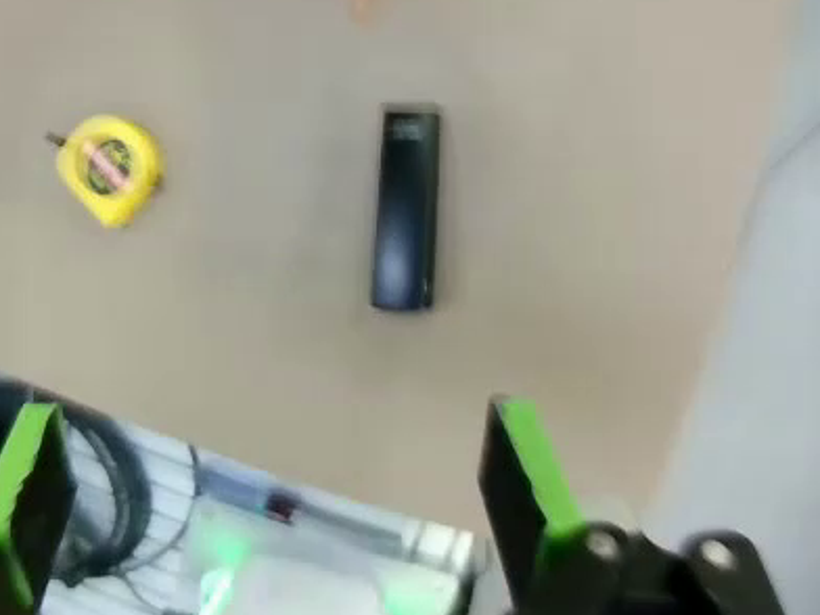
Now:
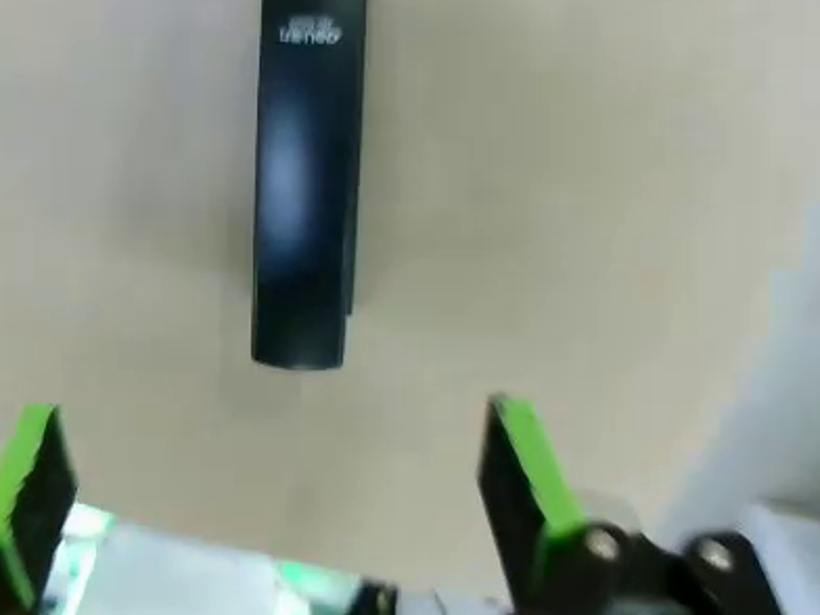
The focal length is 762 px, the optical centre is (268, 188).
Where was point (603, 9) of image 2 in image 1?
[573, 130]
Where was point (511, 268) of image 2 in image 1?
[528, 288]
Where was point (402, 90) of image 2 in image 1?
[461, 179]
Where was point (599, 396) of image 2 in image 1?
[594, 381]
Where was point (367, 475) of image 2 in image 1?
[441, 439]
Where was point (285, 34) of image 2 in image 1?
[392, 131]
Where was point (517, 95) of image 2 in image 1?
[526, 181]
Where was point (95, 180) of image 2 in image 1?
[285, 230]
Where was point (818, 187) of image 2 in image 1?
[731, 234]
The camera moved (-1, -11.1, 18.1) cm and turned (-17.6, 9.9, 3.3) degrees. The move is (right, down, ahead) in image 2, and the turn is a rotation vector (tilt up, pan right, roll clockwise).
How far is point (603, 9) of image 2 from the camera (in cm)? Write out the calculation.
Same point in image 1: (573, 130)
Lens distortion: too large to triangulate
Depth ≈ 22.7 cm
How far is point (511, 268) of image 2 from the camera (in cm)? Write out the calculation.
Same point in image 1: (528, 288)
Lens distortion: too large to triangulate
Depth ≈ 25.9 cm
